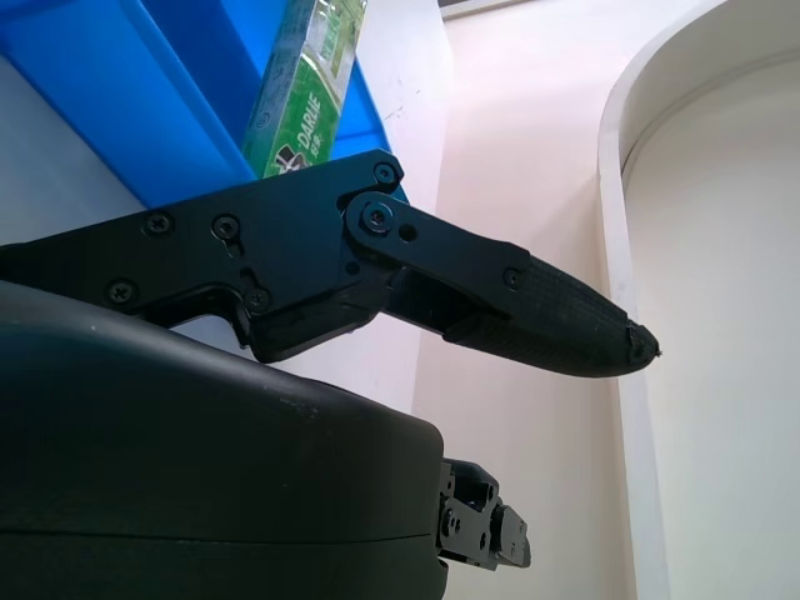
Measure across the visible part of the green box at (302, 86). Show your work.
Real span ≈ 4.1 cm
Edges: (264, 76), (344, 97)
Apparent span = √((344 − 264)² + (97 − 76)²) = 83 px
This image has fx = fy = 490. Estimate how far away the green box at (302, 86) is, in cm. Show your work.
Distance from the camera = focal length × real span / apparent span = 490 × 4.1 / 83 = 24.2 cm
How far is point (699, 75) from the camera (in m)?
0.87
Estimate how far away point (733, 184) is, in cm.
79.8
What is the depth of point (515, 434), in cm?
77.3
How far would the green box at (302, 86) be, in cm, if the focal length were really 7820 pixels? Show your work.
Distance from the camera = focal length × real span / apparent span = 7820 × 4.1 / 83 = 386.3 cm
